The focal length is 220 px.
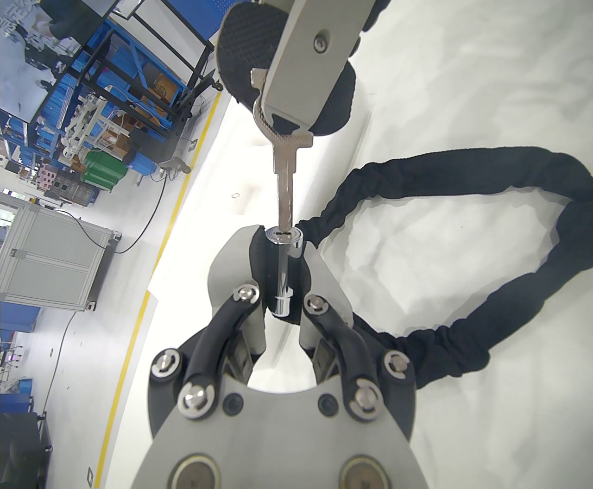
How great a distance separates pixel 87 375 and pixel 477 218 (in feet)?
9.614

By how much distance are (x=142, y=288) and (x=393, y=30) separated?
214.7 cm

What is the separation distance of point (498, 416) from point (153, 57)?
3.569 m

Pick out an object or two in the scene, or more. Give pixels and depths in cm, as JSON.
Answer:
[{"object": "key", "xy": [286, 185], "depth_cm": 10.2}, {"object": "lock", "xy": [282, 278], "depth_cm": 11.5}, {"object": "keyhole", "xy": [286, 233], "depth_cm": 11.3}, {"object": "grey cabinet", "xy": [47, 264], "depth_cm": 213.9}]

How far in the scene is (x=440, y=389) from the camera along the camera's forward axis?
13.4 centimetres

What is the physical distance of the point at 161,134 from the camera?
7.007 feet

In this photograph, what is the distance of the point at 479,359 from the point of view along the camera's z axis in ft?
0.386

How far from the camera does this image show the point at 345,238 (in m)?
0.211

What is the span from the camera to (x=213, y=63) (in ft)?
8.879

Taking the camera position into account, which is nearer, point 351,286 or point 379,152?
point 351,286

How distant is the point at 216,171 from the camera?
0.319m

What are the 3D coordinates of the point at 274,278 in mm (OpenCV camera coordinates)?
(-4, 15, 116)

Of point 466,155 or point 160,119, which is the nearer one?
point 466,155

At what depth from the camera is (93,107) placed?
1873 millimetres

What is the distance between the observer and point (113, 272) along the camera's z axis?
2.432m

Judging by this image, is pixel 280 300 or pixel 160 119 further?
pixel 160 119

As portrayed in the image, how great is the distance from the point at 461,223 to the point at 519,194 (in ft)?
0.138

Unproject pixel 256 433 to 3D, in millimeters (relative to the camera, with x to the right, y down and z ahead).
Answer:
(-7, 46, 54)
